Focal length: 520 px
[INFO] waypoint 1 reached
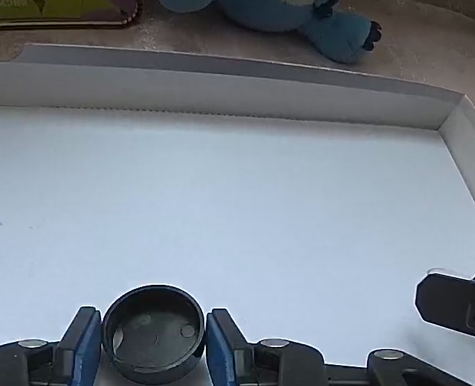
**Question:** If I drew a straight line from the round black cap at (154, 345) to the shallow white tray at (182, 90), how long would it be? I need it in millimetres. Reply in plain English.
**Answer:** The Euclidean distance from the round black cap at (154, 345) to the shallow white tray at (182, 90) measures 133 mm.

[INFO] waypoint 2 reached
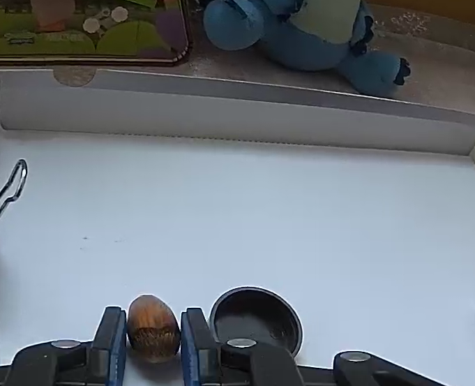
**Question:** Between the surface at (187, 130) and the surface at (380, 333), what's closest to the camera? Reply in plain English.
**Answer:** In the comparison between the surface at (187, 130) and the surface at (380, 333), the closer to the camera is the surface at (380, 333).

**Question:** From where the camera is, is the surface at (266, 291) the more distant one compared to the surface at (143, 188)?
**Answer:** No.

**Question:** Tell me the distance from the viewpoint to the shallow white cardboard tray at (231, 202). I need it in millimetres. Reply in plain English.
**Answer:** The shallow white cardboard tray at (231, 202) has a depth from the camera of 237 mm.

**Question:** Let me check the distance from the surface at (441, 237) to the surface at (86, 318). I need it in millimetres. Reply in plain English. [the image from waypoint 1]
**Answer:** Between the surface at (441, 237) and the surface at (86, 318), the distance is 193 mm.

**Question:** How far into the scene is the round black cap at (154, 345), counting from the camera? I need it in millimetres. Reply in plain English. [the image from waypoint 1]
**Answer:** The round black cap at (154, 345) appears at a camera distance of 160 mm.

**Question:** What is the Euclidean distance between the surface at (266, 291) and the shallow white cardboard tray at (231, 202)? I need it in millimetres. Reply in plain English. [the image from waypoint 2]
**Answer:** Going straight from the surface at (266, 291) to the shallow white cardboard tray at (231, 202) covers 60 mm.

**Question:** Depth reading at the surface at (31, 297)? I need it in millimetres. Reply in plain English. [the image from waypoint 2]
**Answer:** Seen from the camera, the surface at (31, 297) lies at a depth of 171 mm.

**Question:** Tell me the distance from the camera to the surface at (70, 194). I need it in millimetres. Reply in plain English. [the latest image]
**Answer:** Looking through the camera, the surface at (70, 194) is about 214 mm away.

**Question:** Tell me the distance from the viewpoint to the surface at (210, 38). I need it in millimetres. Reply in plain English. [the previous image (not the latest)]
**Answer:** The camera's distance to the surface at (210, 38) comes out to 312 mm.

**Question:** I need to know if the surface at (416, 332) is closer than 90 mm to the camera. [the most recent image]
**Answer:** No.

